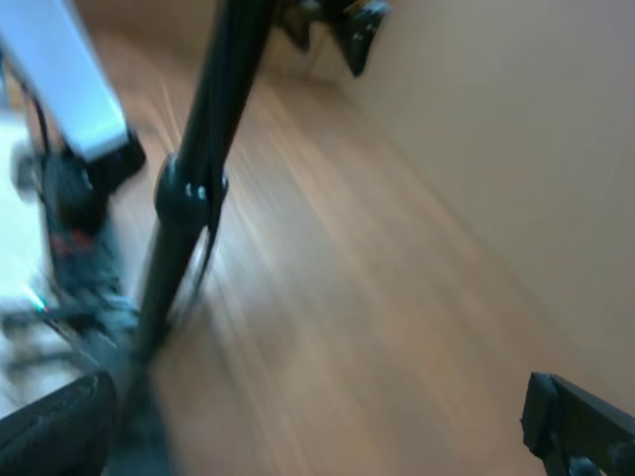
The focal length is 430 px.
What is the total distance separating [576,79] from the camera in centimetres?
77.7

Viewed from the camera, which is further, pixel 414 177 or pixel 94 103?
pixel 414 177

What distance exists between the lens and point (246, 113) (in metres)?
0.915

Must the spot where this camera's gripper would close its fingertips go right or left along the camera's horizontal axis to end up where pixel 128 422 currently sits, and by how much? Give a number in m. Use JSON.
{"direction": "left", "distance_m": 0.176}

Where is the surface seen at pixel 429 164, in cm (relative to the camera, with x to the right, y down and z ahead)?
(27.7, -18.2, 105.5)

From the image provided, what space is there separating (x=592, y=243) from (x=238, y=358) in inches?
26.29

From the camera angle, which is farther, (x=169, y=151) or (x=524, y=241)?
(x=524, y=241)

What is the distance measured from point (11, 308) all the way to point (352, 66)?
0.436 m

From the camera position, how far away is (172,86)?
85.7 centimetres

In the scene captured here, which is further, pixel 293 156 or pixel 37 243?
pixel 293 156

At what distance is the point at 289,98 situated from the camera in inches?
41.53

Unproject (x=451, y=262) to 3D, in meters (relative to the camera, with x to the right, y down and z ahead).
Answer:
(0.277, 0.050, 0.876)

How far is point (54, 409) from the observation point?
2.94 inches

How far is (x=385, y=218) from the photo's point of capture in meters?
0.875

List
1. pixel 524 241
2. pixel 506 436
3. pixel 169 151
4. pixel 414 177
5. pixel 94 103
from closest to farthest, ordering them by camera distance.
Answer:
pixel 94 103
pixel 506 436
pixel 169 151
pixel 524 241
pixel 414 177

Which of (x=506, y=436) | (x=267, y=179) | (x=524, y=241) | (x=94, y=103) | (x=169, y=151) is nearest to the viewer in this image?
(x=94, y=103)

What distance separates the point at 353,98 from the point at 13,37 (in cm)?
102.9

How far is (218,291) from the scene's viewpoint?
1.877ft

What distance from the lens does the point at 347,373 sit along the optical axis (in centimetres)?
57.2

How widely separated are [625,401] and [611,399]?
0.021 m

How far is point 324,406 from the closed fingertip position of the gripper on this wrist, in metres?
0.462

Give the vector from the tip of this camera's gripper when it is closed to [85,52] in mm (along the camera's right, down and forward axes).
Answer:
(-186, -182, 247)

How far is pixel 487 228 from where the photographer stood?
37.00 inches

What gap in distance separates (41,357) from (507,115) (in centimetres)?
89.5

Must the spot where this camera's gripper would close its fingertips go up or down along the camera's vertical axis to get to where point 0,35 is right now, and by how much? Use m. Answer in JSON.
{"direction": "up", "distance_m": 0.176}

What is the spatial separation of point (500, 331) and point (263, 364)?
485 millimetres

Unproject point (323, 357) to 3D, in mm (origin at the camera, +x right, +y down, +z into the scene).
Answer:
(8, 160, 574)
